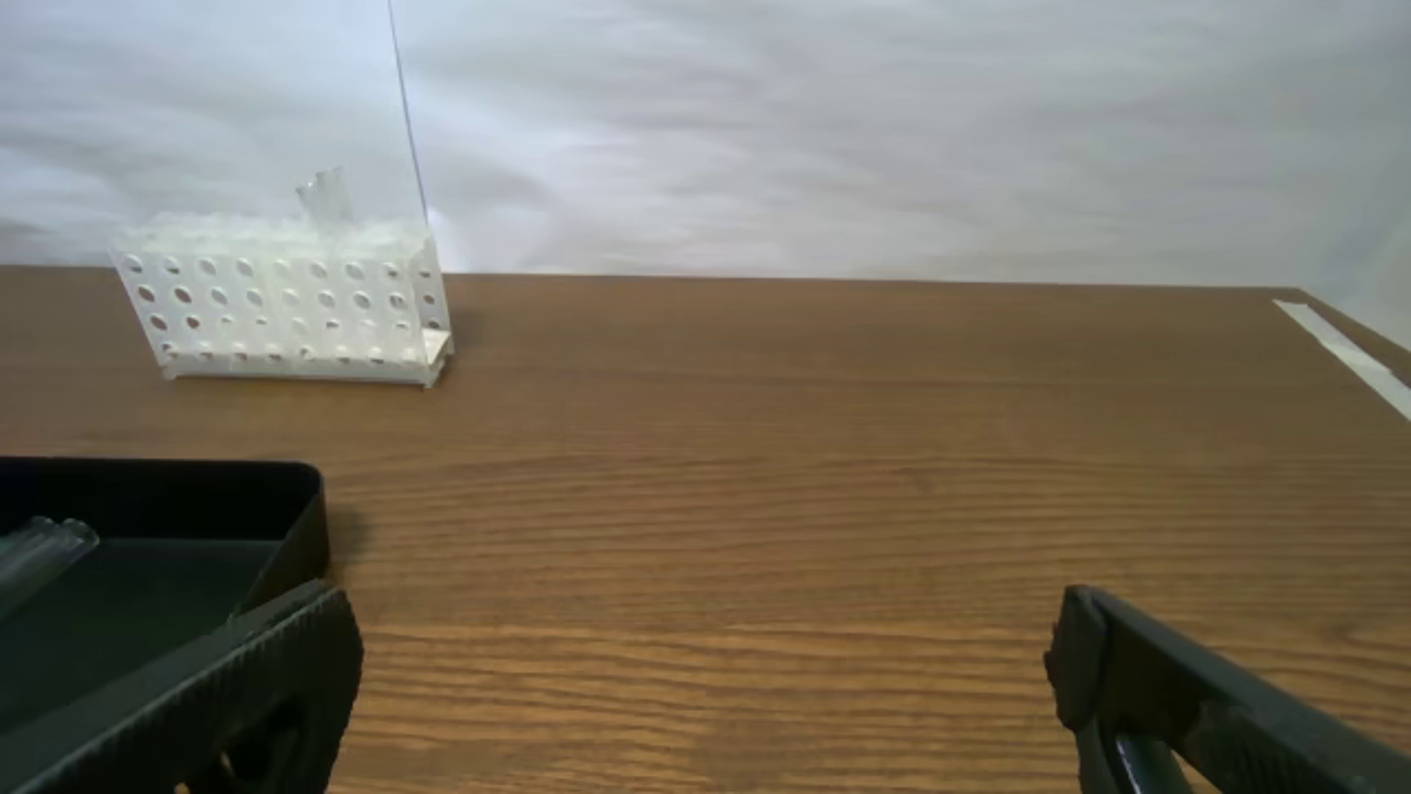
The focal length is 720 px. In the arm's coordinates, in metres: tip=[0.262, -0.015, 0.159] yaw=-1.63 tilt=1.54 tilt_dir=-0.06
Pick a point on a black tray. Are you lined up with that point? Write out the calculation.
Black tray: at (208, 526)
Where the gripper would land if lowered vertically: below the image
Gap right in the image ~ -0.235 m
Gap up in the image ~ 0.187 m
Image right, in the arm's axes = (cos(yaw), sin(yaw)) = (cos(-1.63), sin(-1.63)) = (-0.059, -0.998)
Image up, in the arm's axes = (-sin(yaw), cos(yaw)) = (0.998, -0.059)
Move = gap right * image right + gap up * image up = -0.235 * (-0.059, -0.998) + 0.187 * (0.998, -0.059) = (0.200, 0.223) m
Goal = tip + move = (0.262, -0.015) + (0.200, 0.223) = (0.462, 0.208) m
Length of the move = sqrt(0.200**2 + 0.223**2) = 0.300 m
Lined up (within 0.02 m)? 0.300 >= 0.02, so no
